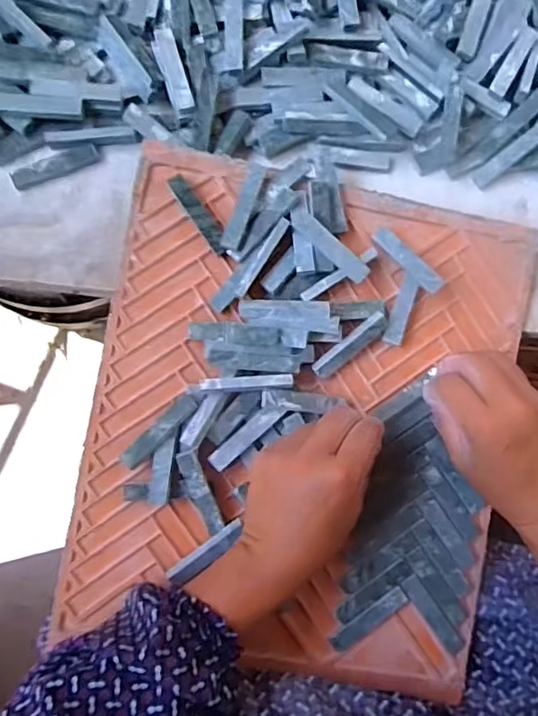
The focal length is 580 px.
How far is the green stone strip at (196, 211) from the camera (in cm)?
41.0
